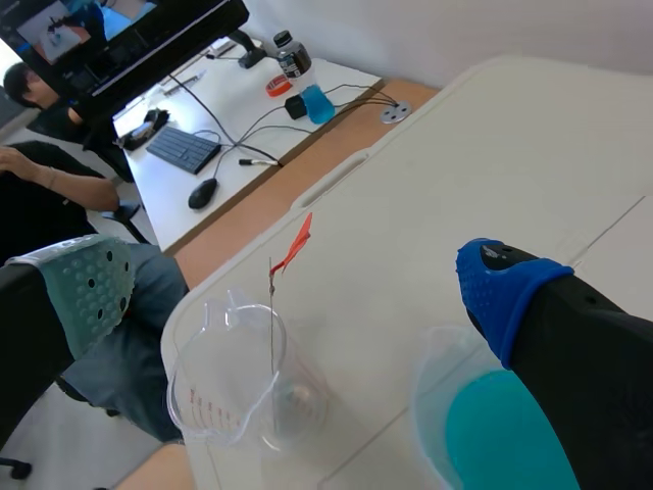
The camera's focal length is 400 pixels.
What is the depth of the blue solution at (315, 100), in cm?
93.7
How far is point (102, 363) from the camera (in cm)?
108.0
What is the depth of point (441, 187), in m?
0.411
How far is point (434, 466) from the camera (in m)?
0.265
